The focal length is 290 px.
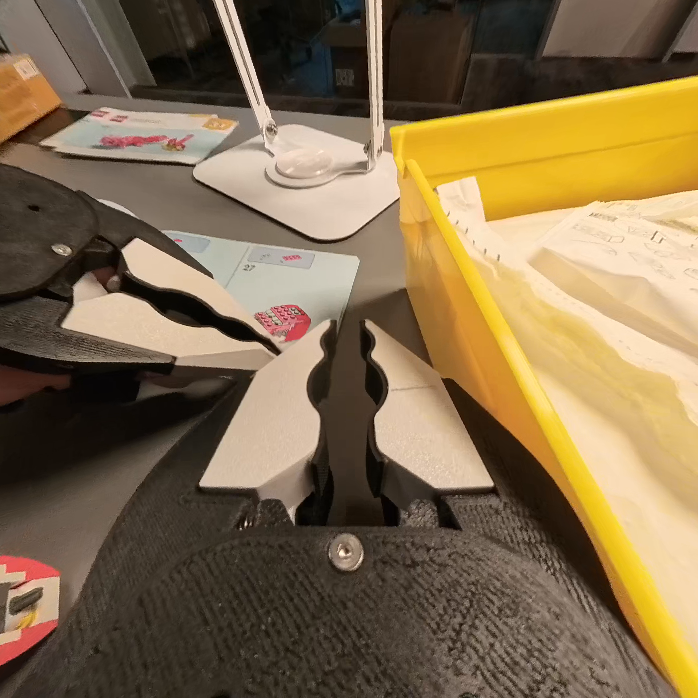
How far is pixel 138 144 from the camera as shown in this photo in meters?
0.378

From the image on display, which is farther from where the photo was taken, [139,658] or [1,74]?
[1,74]

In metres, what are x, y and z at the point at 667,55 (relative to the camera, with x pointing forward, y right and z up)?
(2.357, 2.562, 2.363)

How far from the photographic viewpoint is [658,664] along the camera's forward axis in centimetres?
4.2

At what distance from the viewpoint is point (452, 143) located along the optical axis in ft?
0.500

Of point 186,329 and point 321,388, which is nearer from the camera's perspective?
point 321,388

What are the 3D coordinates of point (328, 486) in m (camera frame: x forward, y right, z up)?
(0.150, -0.010, -0.071)

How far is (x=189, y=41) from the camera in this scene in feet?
8.945

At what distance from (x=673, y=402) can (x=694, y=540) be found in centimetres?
3.2

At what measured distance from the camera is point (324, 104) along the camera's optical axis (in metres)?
2.296

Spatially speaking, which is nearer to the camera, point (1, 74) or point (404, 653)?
point (404, 653)

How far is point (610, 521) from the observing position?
2.02 inches

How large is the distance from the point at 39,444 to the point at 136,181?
303 mm

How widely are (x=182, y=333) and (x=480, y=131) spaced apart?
0.180 meters

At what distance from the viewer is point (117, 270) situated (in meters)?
0.146

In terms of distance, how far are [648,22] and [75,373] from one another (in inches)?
166.48

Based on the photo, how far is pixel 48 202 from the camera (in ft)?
0.415
